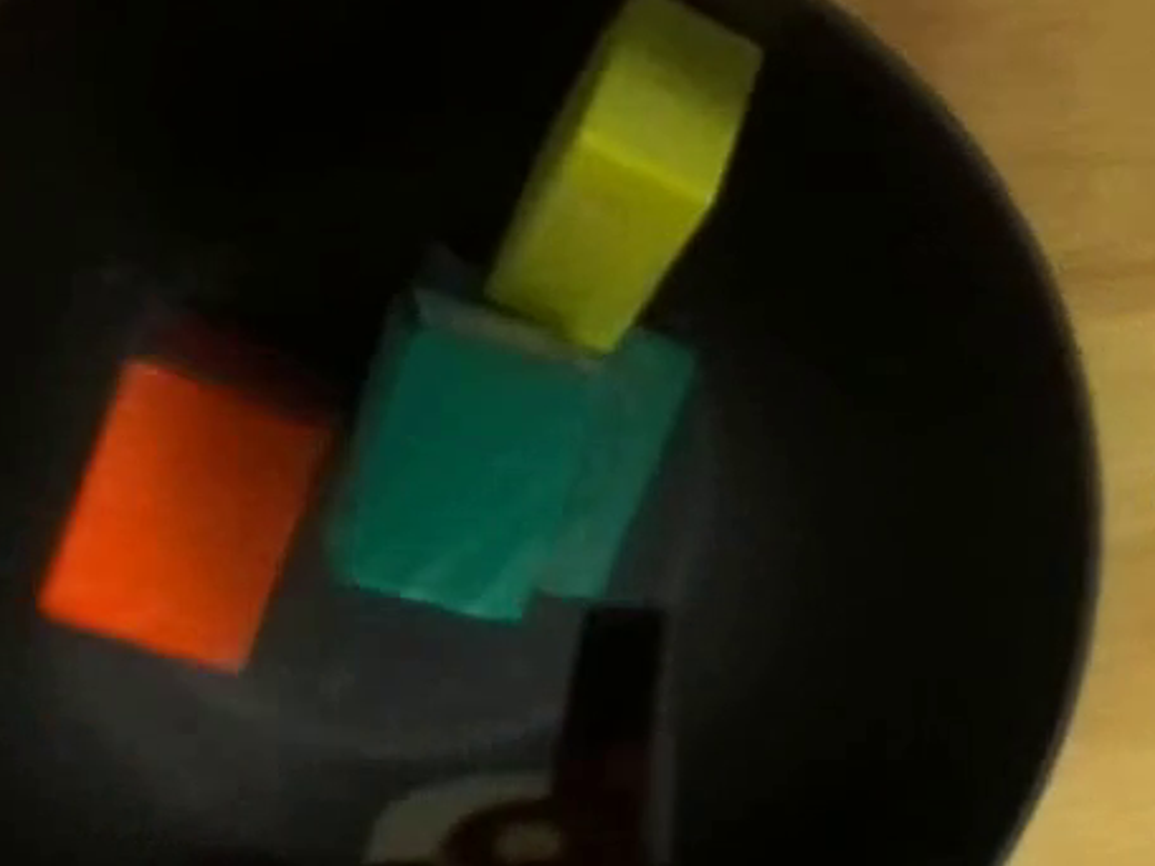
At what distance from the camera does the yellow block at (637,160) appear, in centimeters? The camera is 21.6 centimeters from the yellow block at (637,160).
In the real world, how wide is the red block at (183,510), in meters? 0.026 meters, roughly.
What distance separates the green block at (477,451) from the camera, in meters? Looks like 0.220 meters.
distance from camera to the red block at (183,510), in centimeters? 23.7 centimeters.
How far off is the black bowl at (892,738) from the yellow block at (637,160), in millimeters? Close to 98 millimeters.
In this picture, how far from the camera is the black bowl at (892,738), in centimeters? It's 27.2 centimeters away.
